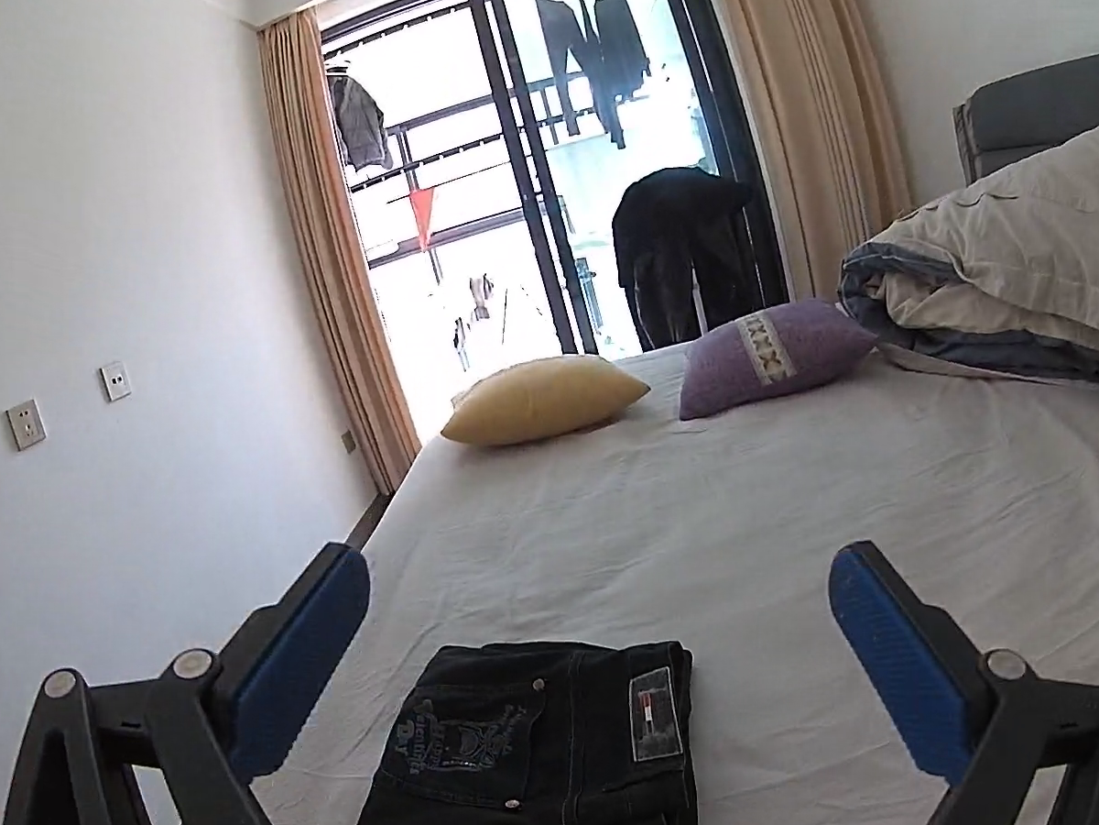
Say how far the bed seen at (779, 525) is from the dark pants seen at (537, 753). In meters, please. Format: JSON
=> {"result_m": 0.420}
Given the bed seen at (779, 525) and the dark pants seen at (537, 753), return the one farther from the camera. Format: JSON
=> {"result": "bed"}
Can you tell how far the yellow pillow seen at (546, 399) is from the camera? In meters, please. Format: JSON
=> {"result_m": 1.125}
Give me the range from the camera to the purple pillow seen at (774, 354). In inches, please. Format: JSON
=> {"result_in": 43.2}
